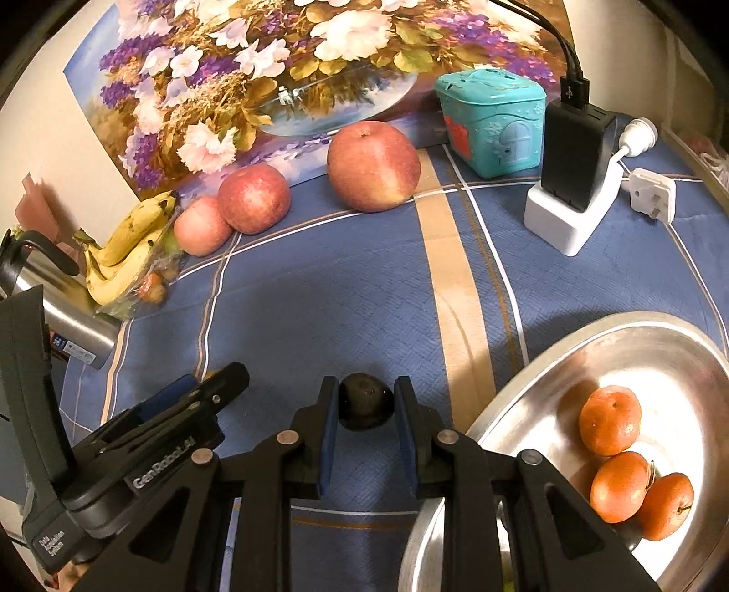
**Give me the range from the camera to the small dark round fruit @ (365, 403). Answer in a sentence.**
The z-distance from the camera to the small dark round fruit @ (365, 403) is 4.5 inches.

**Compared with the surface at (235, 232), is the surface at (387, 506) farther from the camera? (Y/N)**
N

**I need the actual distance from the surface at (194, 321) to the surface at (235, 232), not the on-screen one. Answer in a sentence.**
A string stretched from the surface at (194, 321) to the surface at (235, 232) would measure 4.6 inches.

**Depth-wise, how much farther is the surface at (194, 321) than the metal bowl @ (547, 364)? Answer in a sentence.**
Seen from the camera, the surface at (194, 321) lies further off than the metal bowl @ (547, 364) by about 5.5 inches.

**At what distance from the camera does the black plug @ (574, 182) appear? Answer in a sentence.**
The depth at the black plug @ (574, 182) is 4.7 inches.

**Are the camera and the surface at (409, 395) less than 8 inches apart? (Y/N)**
Y

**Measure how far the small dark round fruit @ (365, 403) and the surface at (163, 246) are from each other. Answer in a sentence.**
Taking depth into account, the small dark round fruit @ (365, 403) and the surface at (163, 246) are 12.1 inches apart.

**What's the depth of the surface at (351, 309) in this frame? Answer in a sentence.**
The estimated depth of the surface at (351, 309) from the camera is 7.2 inches.

